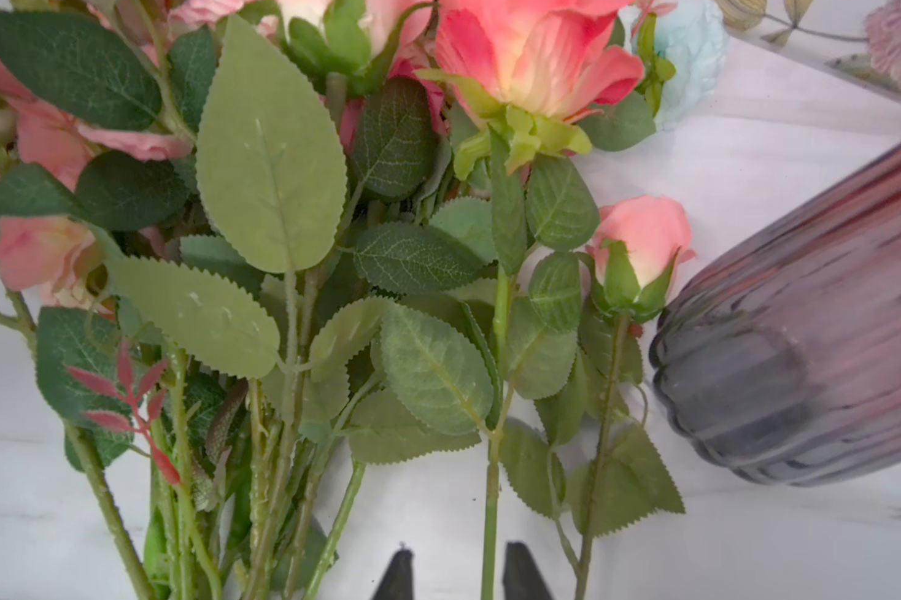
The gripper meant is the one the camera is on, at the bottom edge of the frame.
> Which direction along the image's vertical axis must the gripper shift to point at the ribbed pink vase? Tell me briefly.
Shift up.
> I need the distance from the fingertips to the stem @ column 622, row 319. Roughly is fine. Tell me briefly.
It measures 15 cm.
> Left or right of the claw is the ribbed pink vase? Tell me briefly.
Right for the ribbed pink vase.
